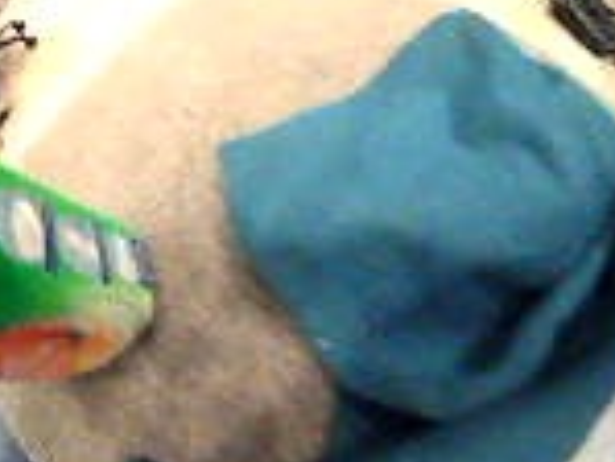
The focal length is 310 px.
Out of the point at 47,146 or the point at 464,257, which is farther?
the point at 47,146

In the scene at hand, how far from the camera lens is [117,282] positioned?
4.30 inches

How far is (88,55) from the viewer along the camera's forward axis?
41.38 inches

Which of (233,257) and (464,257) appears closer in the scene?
(464,257)

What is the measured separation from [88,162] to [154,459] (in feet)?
0.63

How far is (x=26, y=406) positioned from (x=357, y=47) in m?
0.33

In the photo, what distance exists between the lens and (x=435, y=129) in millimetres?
133

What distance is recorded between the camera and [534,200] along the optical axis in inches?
4.07

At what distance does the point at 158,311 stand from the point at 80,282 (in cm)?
6.5

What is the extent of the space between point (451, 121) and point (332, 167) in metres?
0.06

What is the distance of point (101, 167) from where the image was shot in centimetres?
17.8

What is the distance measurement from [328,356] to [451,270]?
0.06m

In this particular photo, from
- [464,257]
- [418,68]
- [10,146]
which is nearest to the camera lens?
[464,257]

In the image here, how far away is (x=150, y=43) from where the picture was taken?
211mm

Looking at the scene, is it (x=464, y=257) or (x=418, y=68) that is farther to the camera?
(x=418, y=68)

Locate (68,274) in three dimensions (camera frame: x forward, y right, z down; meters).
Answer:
(0.082, -0.077, 0.015)

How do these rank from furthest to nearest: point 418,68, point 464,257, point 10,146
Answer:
point 10,146 > point 418,68 > point 464,257

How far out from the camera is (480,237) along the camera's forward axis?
10.6 cm

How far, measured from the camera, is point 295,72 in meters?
0.19

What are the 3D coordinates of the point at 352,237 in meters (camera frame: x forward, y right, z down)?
(0.115, 0.017, 0.002)

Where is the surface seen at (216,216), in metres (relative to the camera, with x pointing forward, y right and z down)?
(0.161, -0.048, -0.008)

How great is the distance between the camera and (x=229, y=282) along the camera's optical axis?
0.15m

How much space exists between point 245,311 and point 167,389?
58 millimetres
